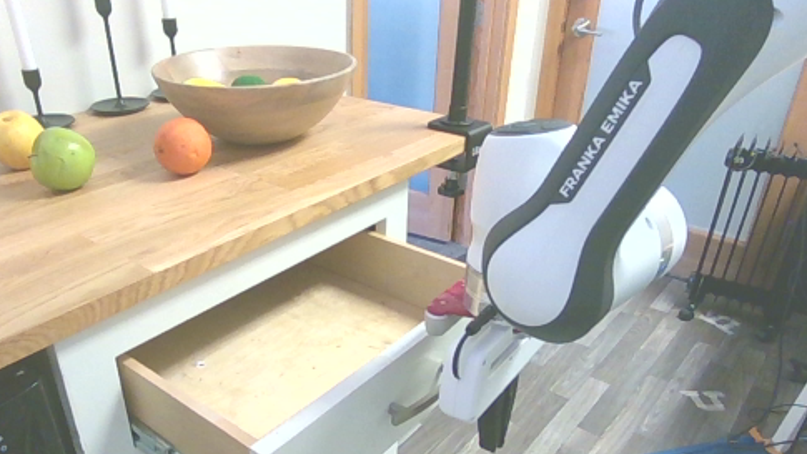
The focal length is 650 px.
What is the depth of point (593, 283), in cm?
42.2
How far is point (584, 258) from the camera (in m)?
0.419
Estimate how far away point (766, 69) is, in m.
0.358
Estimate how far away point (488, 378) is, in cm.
58.4
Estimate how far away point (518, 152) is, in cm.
52.2
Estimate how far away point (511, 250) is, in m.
0.451
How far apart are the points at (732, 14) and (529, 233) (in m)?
0.166
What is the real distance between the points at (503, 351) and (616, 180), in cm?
24.3
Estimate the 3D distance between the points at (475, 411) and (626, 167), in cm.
26.7
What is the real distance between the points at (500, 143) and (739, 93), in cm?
19.2
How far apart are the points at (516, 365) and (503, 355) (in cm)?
3.8
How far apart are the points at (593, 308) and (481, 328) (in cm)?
15.7
